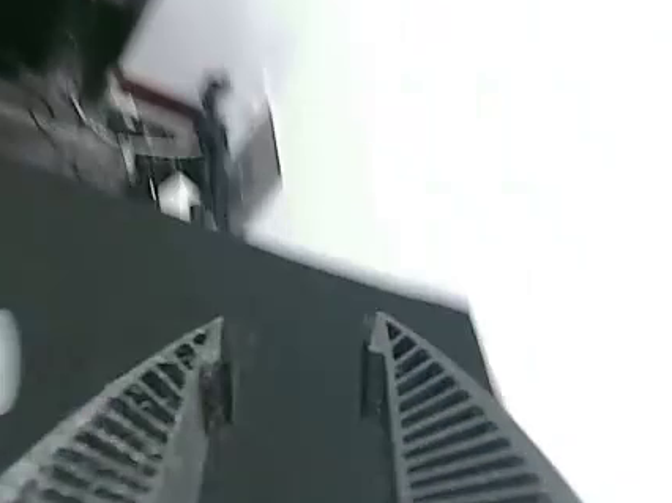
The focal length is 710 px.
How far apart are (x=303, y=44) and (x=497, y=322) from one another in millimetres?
670

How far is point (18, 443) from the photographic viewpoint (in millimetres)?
410

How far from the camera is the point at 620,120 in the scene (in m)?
0.589

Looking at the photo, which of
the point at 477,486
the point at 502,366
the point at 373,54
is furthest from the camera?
the point at 373,54

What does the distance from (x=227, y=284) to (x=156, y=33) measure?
4.492ft

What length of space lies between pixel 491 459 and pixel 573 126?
58.3 cm

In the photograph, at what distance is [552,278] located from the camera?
62.2 centimetres

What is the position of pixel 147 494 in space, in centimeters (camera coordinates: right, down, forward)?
(-2.5, 3.2, 9.5)

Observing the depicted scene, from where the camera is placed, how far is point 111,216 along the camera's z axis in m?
0.571

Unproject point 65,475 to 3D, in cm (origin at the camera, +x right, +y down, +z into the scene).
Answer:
(-3.7, 3.0, 9.7)

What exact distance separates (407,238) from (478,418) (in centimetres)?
71.2

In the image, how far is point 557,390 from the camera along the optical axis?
0.595 m

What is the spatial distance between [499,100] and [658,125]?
191 mm

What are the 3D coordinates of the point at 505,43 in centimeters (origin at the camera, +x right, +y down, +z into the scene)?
(17.2, -21.2, 73.0)

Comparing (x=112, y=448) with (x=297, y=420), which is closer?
(x=112, y=448)

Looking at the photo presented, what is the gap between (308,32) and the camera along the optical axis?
115.4cm

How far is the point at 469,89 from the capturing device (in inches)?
30.09

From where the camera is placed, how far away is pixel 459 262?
726mm

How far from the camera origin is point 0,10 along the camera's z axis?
1649 millimetres

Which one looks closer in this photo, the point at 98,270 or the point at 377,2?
the point at 98,270

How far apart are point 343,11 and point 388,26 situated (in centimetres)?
15.0

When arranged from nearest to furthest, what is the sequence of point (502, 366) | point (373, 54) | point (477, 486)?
point (477, 486), point (502, 366), point (373, 54)
